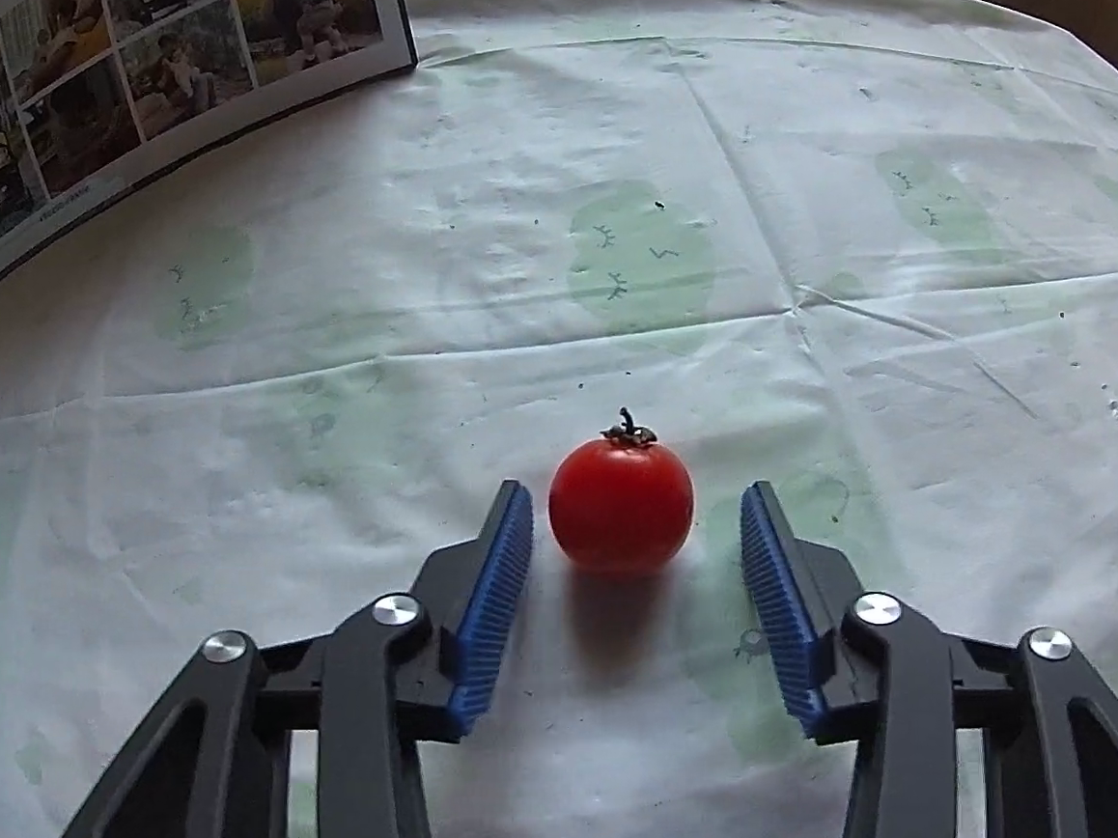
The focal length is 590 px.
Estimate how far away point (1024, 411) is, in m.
0.144
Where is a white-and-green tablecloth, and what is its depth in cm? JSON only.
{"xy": [735, 199], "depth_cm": 19.6}
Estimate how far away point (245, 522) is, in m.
0.119
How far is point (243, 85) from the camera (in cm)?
21.9
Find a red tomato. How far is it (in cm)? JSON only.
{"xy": [622, 508], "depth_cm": 10.8}
